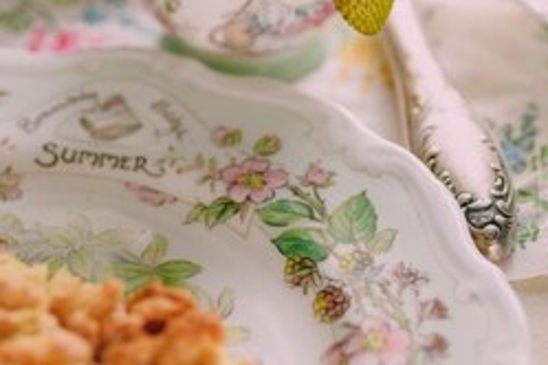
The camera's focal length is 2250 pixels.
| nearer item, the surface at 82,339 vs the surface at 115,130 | surface at 82,339 |
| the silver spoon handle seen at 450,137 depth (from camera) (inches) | 21.0 |
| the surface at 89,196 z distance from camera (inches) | 20.6 |
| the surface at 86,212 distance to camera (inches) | 20.5 |
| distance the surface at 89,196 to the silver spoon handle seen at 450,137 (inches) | 3.4 |
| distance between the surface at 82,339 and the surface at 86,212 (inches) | 2.3 |
